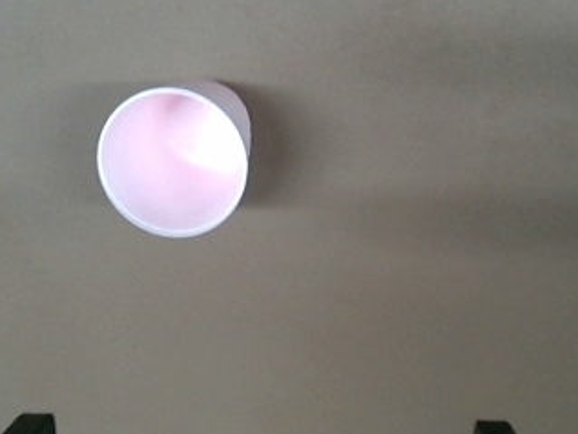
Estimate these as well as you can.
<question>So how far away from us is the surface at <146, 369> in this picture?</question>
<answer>50.0 cm</answer>
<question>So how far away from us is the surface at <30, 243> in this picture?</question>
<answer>47.2 cm</answer>
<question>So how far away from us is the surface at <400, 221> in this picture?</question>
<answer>44.2 cm</answer>
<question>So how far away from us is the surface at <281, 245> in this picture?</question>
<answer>45.6 cm</answer>
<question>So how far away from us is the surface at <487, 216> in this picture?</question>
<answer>43.6 cm</answer>
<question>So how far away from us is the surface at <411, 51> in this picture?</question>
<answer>40.3 cm</answer>
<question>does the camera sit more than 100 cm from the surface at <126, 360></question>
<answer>No</answer>
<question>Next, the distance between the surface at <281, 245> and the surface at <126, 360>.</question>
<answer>14.2 cm</answer>
